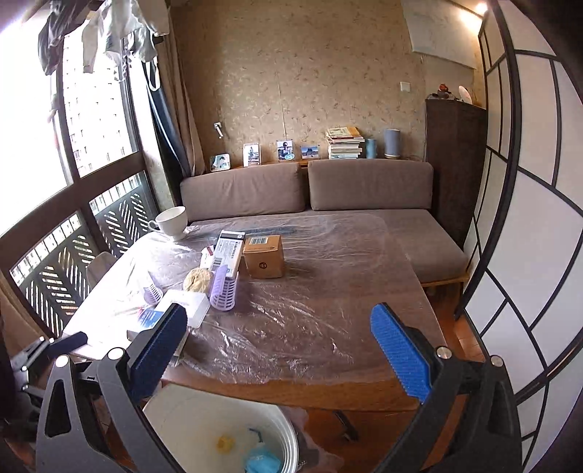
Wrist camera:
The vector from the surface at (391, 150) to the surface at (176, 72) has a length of 1.75 m.
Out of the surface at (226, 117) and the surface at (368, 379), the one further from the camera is the surface at (226, 117).
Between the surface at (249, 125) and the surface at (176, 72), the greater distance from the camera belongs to the surface at (249, 125).
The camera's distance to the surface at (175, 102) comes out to 1.28 m.
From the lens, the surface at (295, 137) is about 1.63 m away.
